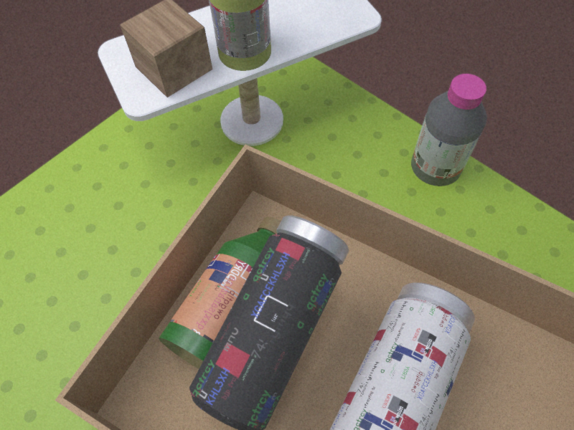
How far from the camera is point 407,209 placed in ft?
1.733

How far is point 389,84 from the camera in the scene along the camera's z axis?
1.779 meters

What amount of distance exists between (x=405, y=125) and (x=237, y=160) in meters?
0.217

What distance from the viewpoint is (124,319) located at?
40.3 cm

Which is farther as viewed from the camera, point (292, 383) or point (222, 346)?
point (292, 383)

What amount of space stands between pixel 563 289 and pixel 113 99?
164.8 cm

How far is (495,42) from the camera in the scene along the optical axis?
1870 mm

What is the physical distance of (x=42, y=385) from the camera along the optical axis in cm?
44.8

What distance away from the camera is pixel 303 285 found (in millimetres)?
361

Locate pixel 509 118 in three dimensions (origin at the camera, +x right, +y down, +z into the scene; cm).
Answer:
(72.9, -31.7, 169.6)

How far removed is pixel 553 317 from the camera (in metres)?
0.437

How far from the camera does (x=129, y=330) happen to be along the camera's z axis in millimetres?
420

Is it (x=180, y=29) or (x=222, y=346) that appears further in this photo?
(x=180, y=29)

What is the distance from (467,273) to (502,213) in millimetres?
108

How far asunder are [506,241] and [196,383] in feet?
1.080

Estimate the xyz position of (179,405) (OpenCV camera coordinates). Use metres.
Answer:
(-0.091, 0.160, 0.435)

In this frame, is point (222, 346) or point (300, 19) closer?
point (222, 346)
